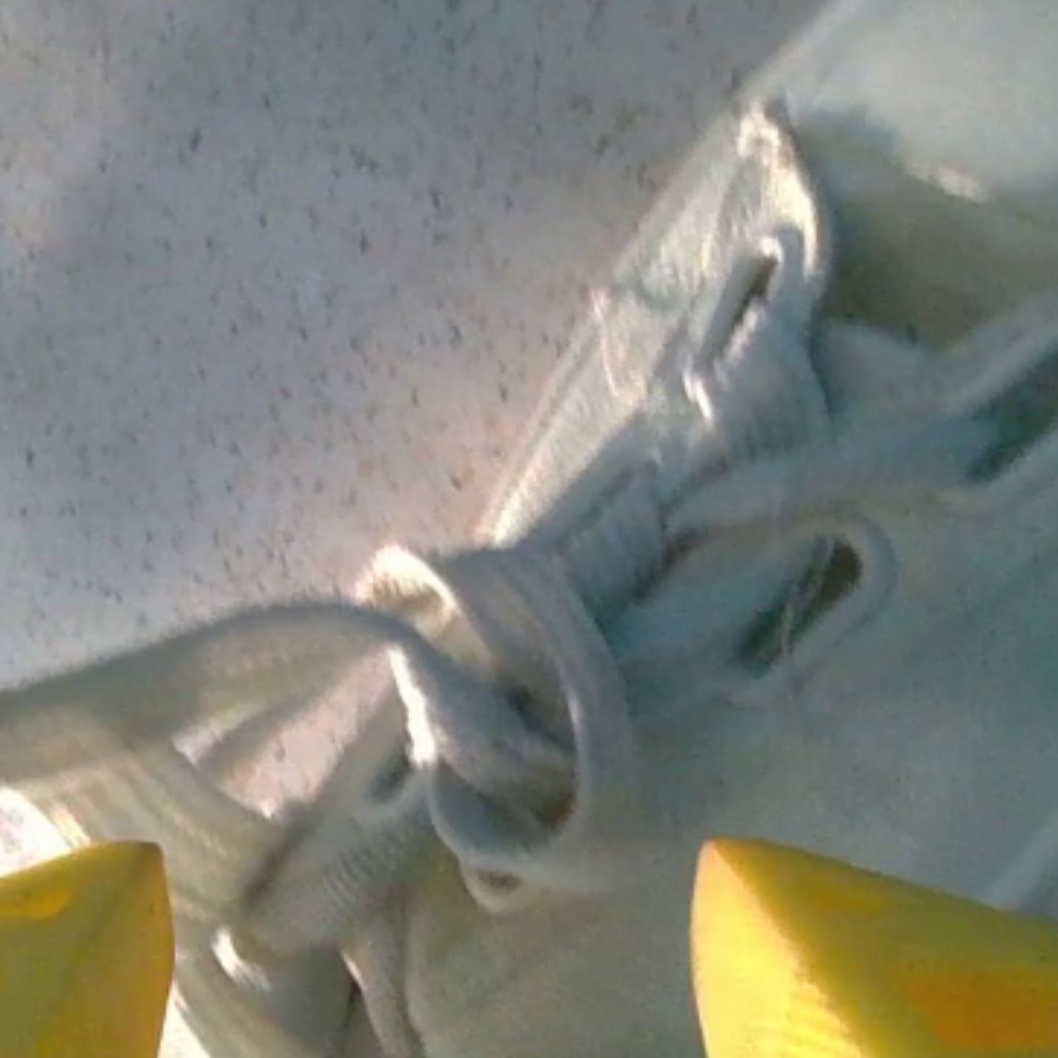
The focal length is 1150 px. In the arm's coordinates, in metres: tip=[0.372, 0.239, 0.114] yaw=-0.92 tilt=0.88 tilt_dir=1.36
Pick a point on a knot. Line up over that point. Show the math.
Knot: pixel (505, 700)
Going straight down, the gripper lands at: (587, 858)
Offset right in the image ≈ -0.008 m
Offset up in the image ≈ 0.015 m
Image right, in the arm's axes = (cos(yaw), sin(yaw)) = (cos(-0.92), sin(-0.92)) = (0.606, -0.796)
Image up, in the arm's axes = (-sin(yaw), cos(yaw)) = (0.796, 0.606)
Move = offset right × image right + offset up × image up = -0.008 × (0.606, -0.796) + 0.015 × (0.796, 0.606) = (0.007, 0.015) m
Target = tip + move = (0.372, 0.239) + (0.007, 0.015) = (0.379, 0.254) m
Distance to move = √(0.007² + 0.015²) = 0.017 m
Lined up already (within 0.02 m)? 0.017 < 0.02, so yes
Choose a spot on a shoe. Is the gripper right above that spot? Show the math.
Shoe: pixel (1024, 496)
Going straight down, the gripper lands at: (587, 858)
Offset right in the image ≈ 0.037 m
Offset up in the image ≈ 0.035 m
Image right, in the arm's axes = (cos(yaw), sin(yaw)) = (cos(-0.92), sin(-0.92)) = (0.606, -0.796)
Image up, in the arm's axes = (-sin(yaw), cos(yaw)) = (0.796, 0.606)
Move = offset right × image right + offset up × image up = 0.037 × (0.606, -0.796) + 0.035 × (0.796, 0.606) = (0.050, -0.008) m
Target = tip + move = (0.372, 0.239) + (0.050, -0.008) = (0.422, 0.231) m
Distance to move = √(0.050² + (-0.008)²) = 0.051 m
Lined up (within 0.02 m)? 0.051 ≥ 0.02, so no
